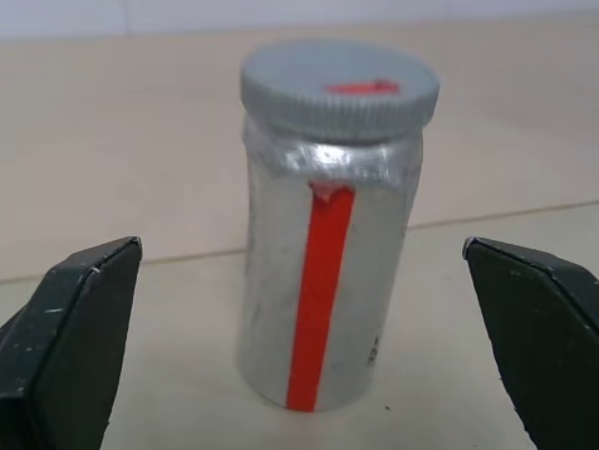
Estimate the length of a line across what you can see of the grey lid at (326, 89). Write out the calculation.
True size ≈ 4.7 cm
Endpoints: (241, 82), (436, 99)
Size in the image = sqrt((436 - 241)^2 + (99 - 82)^2) = 196 px
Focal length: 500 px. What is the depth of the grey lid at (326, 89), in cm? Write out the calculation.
Depth = focal length * true size / size in the image = 500 * 4.7 / 196 = 12.0 cm
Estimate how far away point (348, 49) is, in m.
0.133
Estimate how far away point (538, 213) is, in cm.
25.5
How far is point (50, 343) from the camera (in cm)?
6.3
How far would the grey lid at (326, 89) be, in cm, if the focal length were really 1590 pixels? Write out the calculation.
Depth = focal length * true size / size in the image = 1590 * 4.7 / 196 = 38.1 cm
